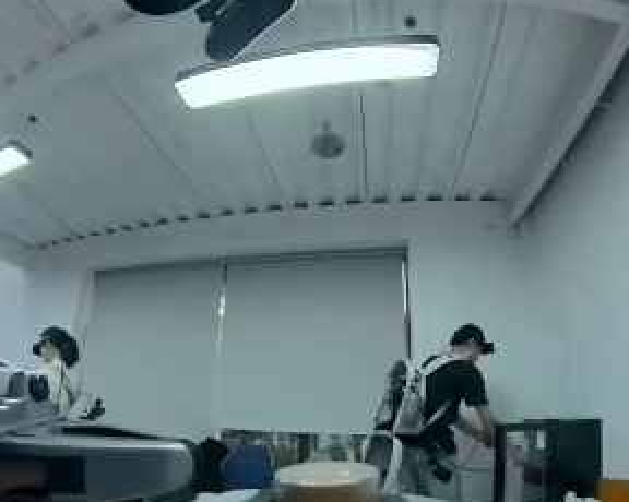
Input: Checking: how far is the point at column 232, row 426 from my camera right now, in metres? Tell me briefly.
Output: The depth of the point at column 232, row 426 is 2.808m.
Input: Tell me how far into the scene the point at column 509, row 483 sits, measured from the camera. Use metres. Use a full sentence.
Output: Along the camera's viewing axis, the point at column 509, row 483 is 1.353m out.
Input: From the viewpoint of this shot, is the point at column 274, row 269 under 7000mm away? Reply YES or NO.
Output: YES.
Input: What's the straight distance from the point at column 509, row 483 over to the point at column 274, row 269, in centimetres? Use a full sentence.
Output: The vector from the point at column 509, row 483 to the point at column 274, row 269 has a length of 273.5cm.
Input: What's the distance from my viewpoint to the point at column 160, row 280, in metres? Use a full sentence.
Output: Seen from the camera, the point at column 160, row 280 lies at a depth of 3.548m.
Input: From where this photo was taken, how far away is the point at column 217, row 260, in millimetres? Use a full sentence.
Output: The point at column 217, row 260 lies at roughly 3498mm from the camera.
